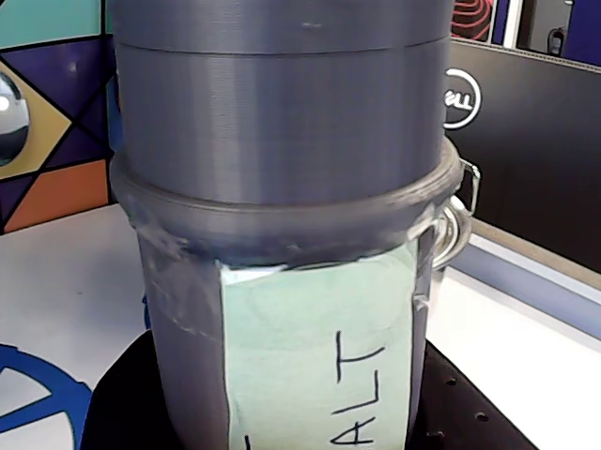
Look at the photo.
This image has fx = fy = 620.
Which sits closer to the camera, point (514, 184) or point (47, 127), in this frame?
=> Point (47, 127).
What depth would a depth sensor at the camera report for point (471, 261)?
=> 25.3 centimeters.
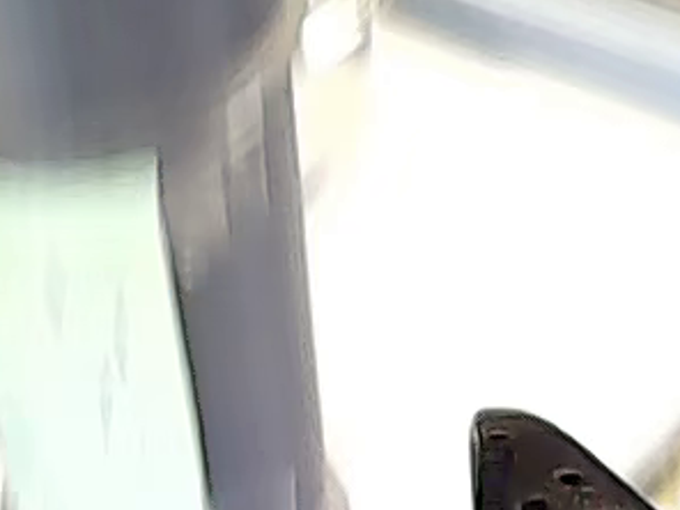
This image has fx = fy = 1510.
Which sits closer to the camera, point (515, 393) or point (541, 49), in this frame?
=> Point (515, 393).
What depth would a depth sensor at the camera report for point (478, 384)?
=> 24.8 centimeters.
